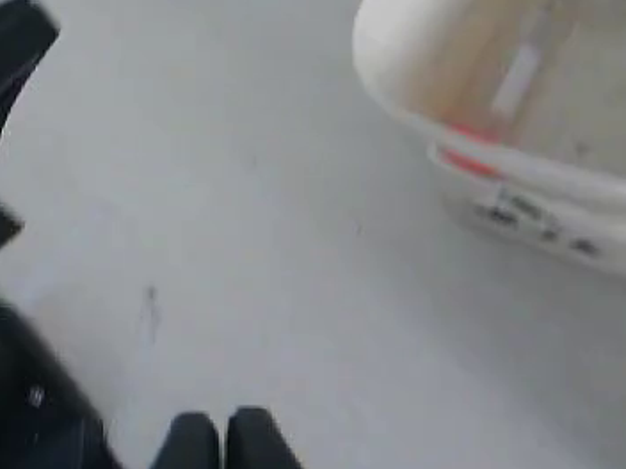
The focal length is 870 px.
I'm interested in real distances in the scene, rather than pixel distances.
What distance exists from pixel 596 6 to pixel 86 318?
35.4 centimetres

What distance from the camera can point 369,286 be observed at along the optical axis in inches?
19.63

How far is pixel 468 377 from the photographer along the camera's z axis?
18.19 inches

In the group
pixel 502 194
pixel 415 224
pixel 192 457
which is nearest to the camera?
pixel 192 457

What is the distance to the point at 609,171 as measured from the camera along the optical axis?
47.8 centimetres

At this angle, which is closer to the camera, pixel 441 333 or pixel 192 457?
pixel 192 457

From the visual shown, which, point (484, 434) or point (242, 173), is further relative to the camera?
point (242, 173)

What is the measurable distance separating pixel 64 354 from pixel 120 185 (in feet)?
0.391

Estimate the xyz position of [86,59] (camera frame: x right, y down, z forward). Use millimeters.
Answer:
(-168, -130, 638)

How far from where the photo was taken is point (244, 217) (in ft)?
1.777

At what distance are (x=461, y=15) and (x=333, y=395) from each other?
0.213 metres

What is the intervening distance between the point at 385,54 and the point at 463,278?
0.135 m

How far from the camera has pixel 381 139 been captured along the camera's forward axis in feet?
1.757

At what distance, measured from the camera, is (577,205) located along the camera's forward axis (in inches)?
14.38

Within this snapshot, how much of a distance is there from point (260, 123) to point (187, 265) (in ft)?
0.345

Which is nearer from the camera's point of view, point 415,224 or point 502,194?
point 502,194

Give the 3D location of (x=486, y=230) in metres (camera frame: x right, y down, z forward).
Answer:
(0.093, -0.002, 0.490)

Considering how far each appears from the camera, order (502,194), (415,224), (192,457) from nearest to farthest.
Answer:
(192,457) < (502,194) < (415,224)

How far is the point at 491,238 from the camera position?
49.0cm

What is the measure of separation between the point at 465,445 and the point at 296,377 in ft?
0.318

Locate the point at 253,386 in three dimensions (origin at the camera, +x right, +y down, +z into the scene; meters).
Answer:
(-0.034, 0.086, 0.494)

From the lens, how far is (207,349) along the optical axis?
1.678 ft

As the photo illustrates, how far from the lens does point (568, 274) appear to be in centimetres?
46.9
